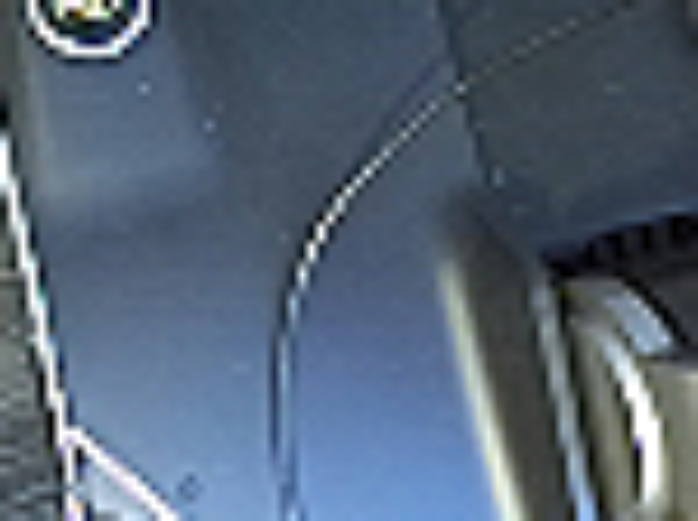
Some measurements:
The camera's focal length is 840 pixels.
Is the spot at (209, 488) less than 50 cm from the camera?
Yes
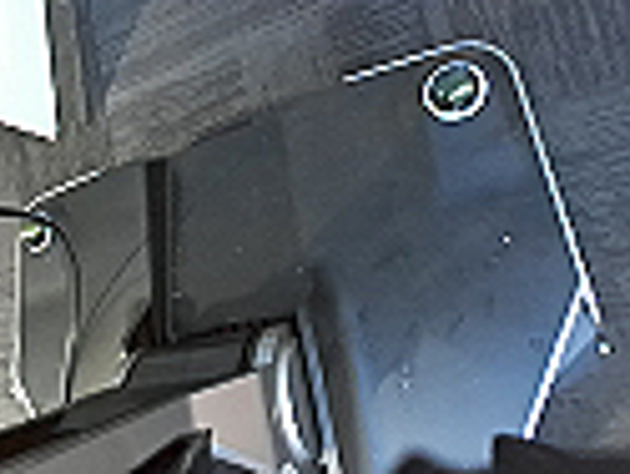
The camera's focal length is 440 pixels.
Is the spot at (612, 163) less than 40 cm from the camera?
No
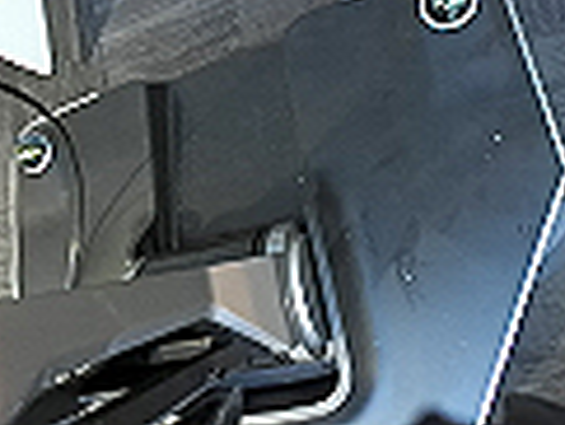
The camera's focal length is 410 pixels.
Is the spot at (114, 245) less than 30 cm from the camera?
No
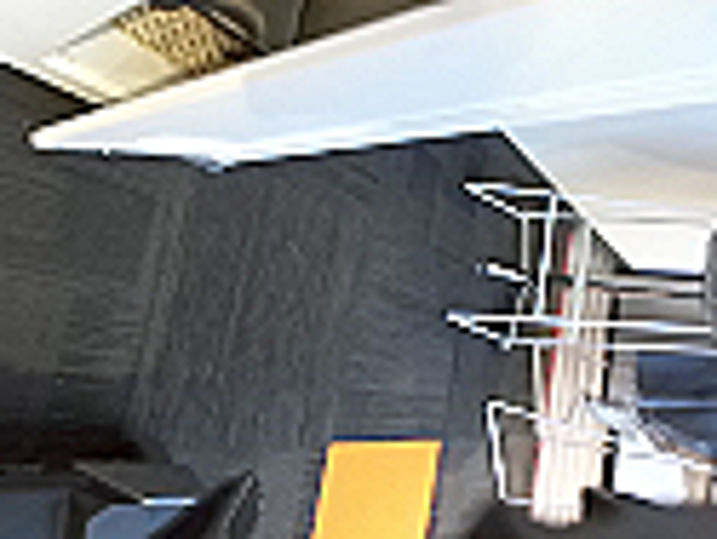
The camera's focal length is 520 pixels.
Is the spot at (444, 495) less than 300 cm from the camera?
Yes
